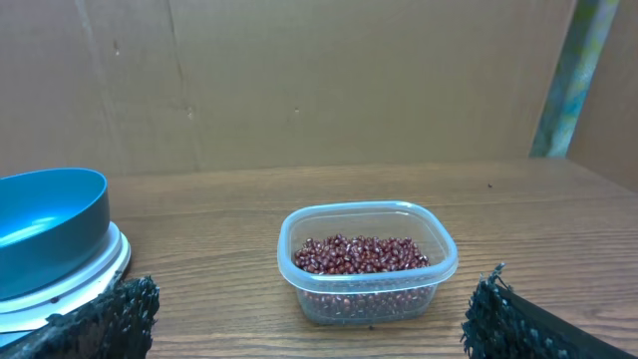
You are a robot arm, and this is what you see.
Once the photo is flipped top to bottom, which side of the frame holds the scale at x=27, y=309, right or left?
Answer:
Left.
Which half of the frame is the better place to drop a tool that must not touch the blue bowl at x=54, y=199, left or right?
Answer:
Right.
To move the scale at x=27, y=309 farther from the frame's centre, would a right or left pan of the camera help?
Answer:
Right.
